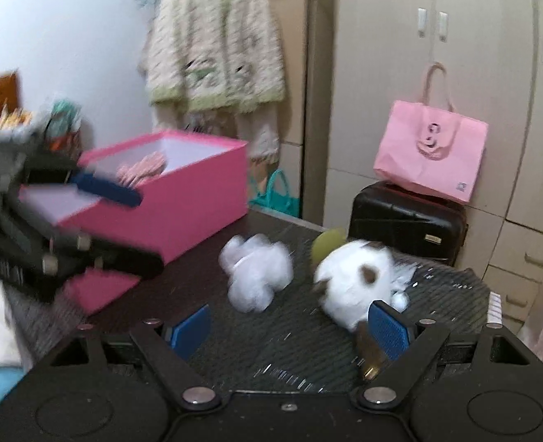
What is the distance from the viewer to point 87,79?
120.8cm

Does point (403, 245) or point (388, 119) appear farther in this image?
point (388, 119)

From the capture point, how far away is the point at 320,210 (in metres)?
1.314

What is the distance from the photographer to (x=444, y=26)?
2.325 ft

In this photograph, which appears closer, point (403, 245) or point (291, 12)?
point (403, 245)

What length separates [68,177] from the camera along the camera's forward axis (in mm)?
165

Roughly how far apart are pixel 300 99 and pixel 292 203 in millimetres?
459

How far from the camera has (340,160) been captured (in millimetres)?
1128

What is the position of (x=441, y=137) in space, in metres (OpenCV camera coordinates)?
(0.499, -0.256, 0.783)

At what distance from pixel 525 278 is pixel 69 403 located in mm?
1250

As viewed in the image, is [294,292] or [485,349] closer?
[485,349]

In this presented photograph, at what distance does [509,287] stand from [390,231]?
57.4cm

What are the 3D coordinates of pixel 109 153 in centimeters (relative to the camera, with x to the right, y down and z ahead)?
(-26.6, -11.3, 44.1)

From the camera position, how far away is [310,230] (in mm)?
431

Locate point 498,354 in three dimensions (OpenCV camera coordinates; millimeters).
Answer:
(66, 38, 64)

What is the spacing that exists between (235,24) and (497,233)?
1236 mm

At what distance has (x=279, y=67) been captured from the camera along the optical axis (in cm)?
113.5

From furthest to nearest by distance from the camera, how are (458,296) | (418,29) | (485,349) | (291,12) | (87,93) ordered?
(87,93), (291,12), (418,29), (458,296), (485,349)

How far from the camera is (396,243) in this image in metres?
0.863

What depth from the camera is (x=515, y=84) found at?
0.641 meters

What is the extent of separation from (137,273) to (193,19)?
42.57 inches

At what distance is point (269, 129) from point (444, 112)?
2.563 feet

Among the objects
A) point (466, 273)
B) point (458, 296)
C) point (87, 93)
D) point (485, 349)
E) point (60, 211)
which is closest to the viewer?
point (485, 349)
